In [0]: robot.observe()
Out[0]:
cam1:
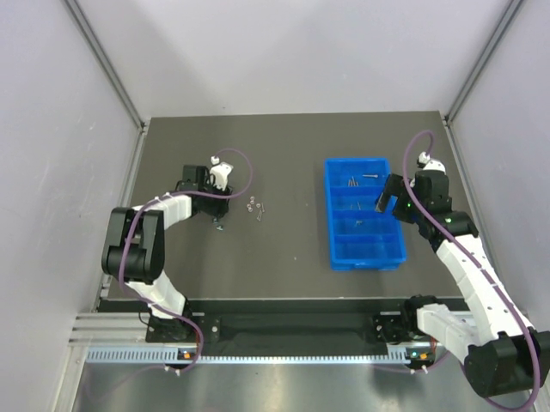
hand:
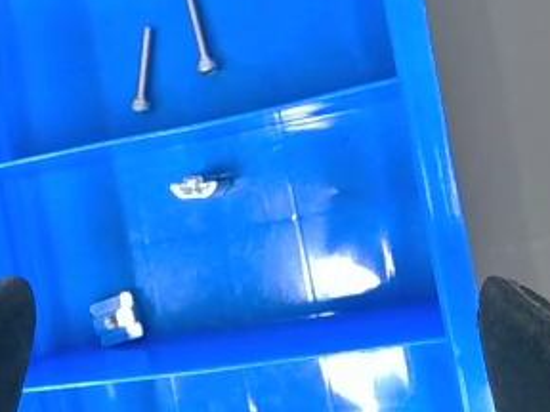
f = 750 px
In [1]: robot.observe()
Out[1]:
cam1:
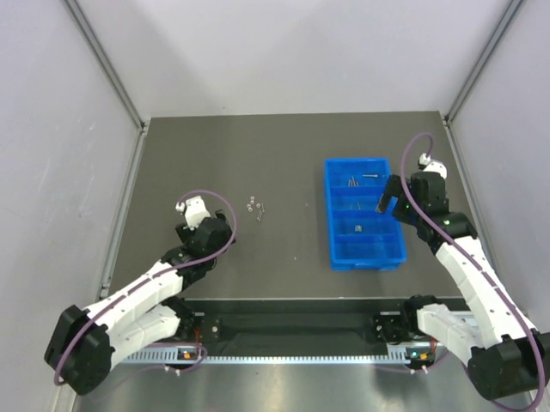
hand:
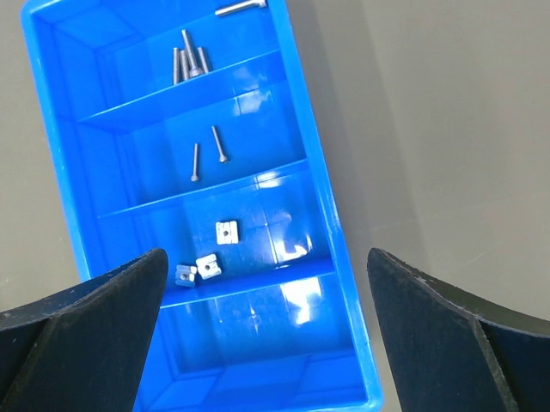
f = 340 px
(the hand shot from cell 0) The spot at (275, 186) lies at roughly 30 cm from the camera.
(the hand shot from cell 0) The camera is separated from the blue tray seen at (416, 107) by 21 cm.
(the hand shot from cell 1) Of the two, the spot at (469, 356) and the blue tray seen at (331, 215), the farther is the blue tray seen at (331, 215).
